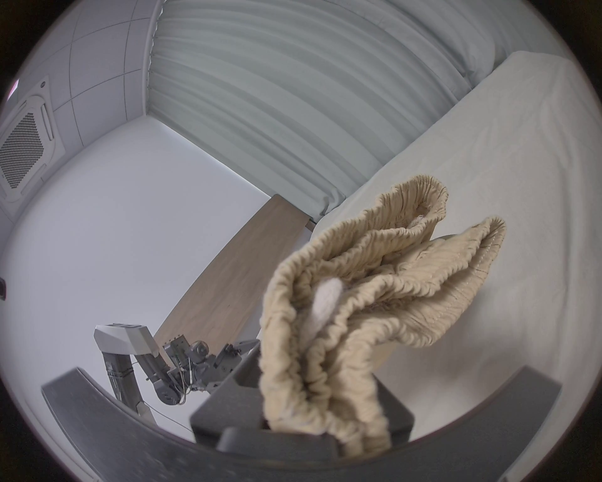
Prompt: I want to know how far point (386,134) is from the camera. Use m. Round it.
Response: 0.78 metres

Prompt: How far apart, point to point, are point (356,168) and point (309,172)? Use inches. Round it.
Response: 14 inches

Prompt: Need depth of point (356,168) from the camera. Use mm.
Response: 1019 millimetres

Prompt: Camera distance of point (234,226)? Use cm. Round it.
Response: 121 centimetres

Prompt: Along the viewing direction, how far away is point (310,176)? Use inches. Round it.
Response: 48 inches

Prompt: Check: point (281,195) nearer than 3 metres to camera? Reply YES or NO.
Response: YES

